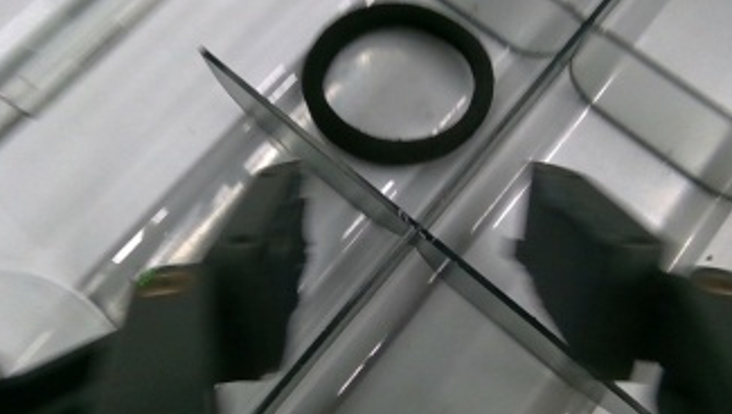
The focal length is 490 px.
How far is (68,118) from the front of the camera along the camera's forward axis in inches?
5.03

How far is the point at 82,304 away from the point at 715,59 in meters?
0.17

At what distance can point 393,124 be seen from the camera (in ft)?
0.41

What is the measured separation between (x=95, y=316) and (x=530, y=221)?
3.95 inches

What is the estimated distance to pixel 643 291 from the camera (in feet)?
0.18

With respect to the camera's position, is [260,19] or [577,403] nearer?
[577,403]

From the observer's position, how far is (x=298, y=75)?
0.13m

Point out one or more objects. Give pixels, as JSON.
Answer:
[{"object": "ring", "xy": [399, 84]}, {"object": "thin clear divider", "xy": [489, 298]}]

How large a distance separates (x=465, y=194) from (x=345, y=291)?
0.04 meters

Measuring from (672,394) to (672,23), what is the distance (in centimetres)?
11.8

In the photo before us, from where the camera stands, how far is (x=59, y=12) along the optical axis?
0.14 metres

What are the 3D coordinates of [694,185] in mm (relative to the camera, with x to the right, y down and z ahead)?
(82, -5, 119)

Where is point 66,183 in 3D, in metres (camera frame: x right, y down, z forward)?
(-0.075, -0.006, 0.123)

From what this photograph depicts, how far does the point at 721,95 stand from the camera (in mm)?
125

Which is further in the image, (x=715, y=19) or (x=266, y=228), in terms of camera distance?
(x=715, y=19)

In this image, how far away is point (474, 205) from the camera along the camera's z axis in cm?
11.8

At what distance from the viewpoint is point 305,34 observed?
0.13 meters
